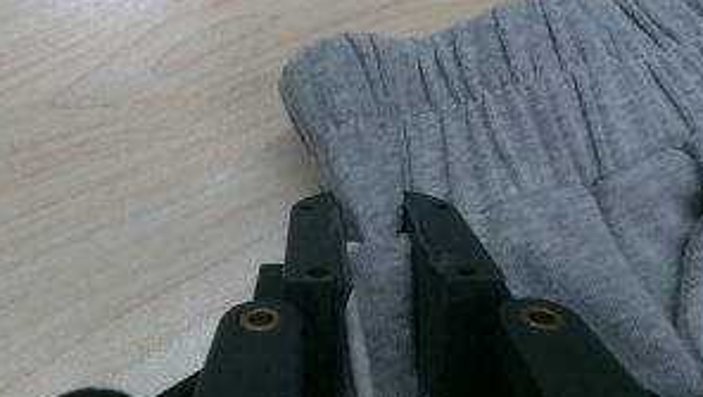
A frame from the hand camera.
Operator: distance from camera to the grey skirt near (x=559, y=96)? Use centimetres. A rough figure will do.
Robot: 12 centimetres.
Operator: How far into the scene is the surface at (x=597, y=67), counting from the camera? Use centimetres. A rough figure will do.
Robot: 13 centimetres.
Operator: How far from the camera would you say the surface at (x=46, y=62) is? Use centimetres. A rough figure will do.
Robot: 13 centimetres.
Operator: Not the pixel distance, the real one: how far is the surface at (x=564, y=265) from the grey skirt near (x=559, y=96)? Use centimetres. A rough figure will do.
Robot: 4 centimetres.
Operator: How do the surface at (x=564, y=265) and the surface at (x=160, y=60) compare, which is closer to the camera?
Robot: The surface at (x=564, y=265).
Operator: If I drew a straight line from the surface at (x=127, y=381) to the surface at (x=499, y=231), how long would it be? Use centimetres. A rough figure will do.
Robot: 8 centimetres.
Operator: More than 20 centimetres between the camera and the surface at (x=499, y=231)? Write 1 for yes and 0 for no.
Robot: 0
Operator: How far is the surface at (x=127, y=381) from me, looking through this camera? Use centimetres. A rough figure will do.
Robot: 10 centimetres.
